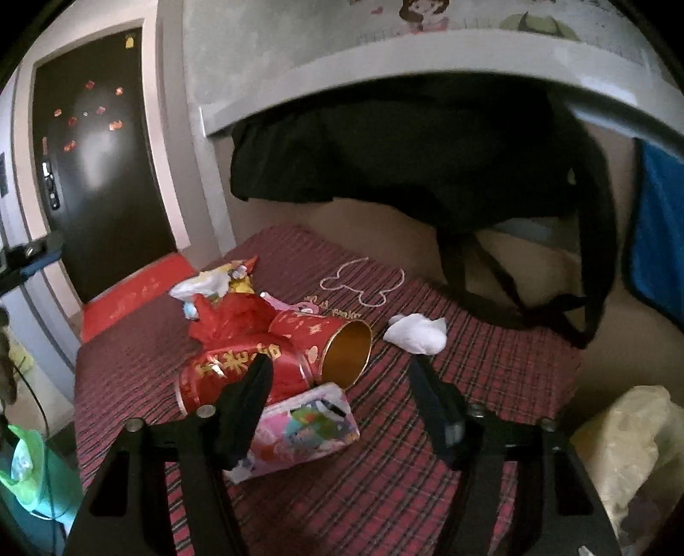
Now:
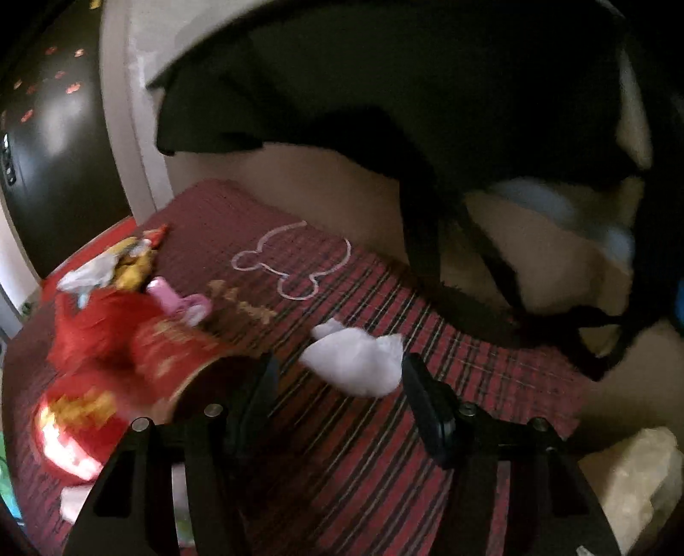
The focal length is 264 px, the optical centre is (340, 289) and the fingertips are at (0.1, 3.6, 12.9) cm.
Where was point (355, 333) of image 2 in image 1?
[418, 316]
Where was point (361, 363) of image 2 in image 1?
[422, 333]
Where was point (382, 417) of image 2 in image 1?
[437, 368]
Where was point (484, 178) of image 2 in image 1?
[487, 221]
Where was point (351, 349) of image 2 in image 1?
[416, 325]
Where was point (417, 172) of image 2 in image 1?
[446, 222]
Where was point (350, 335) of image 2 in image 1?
[415, 317]
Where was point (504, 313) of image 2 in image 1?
[509, 308]
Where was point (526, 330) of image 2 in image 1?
[526, 318]
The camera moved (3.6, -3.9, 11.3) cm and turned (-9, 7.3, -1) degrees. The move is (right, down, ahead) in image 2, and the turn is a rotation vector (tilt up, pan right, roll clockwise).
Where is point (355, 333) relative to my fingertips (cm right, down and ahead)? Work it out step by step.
Same point in image 1: (418, 316)
Lens distortion: small
Corrected for the turn = (418, 316) rotated by (9, -7.3, 1) degrees = (382, 275)
Shift in y = 275 − 333 = -58 px
Pixels from centre = 275 − 289 = -14 px
Depth = (focal length × move down − pixels from centre × move ahead) / shift = (264 × (-3.9) − (-14) × 11.3) / (-58) = (-1029.6 − (-158.2)) / (-58) = -871.4 / (-58) = 15.0 cm
Right of the camera = (x − centre x) × depth / focal length = (355 − 340) × 15.0 / 264 = 0.9 cm
Down from the camera = (y − centre y) × depth / focal length = (333 − 289) × 15.0 / 264 = 2.5 cm
From the fingertips = (right, down, depth) − fingertips = (0.9, 2.5, 15.0) − (0.1, 3.6, 12.9) = (0.8, -1.1, 2.1) cm
Is that point where the fingertips would close? no
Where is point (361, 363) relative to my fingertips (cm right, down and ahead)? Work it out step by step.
Same point in image 1: (422, 333)
Lens distortion: small
Corrected for the turn = (422, 333) rotated by (9, -7.3, 1) degrees = (385, 291)
Shift in y = 291 − 363 = -72 px
Pixels from centre = 291 − 289 = 2 px
Depth = (focal length × move down − pixels from centre × move ahead) / shift = (264 × (-3.9) − 2 × 11.3) / (-72) = (-1029.6 − 22.6) / (-72) = -1052.2 / (-72) = 14.6 cm
Right of the camera = (x − centre x) × depth / focal length = (361 − 340) × 14.6 / 264 = 1.2 cm
Down from the camera = (y − centre y) × depth / focal length = (363 − 289) × 14.6 / 264 = 4.1 cm
From the fingertips = (right, down, depth) − fingertips = (1.2, 4.1, 14.6) − (0.1, 3.6, 12.9) = (1.1, 0.5, 1.7) cm
Is that point where the fingertips would close? maybe
